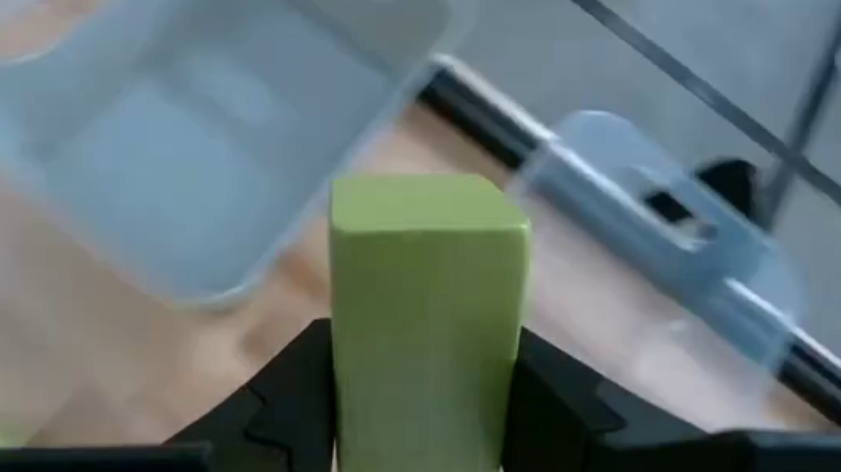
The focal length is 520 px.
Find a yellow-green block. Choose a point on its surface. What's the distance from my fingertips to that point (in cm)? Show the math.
Where the fingertips would meet: pixel (411, 339), depth ≈ 10.9 cm
Yellow-green block: pixel (426, 231), depth ≈ 7.4 cm
Ahead = object depth − fingertip depth = 7.4 − 10.9 = -3.5 cm
Right of the fingertips ≈ -0.1 cm
Down from the fingertips ≈ -2.1 cm
Total distance = √(ahead² + right² + down²) = √((-3.5)² + (-0.1)² + (-2.1)²) = 4.1 cm
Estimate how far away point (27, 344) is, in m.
0.238
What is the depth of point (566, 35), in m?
1.552
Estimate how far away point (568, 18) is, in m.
1.574
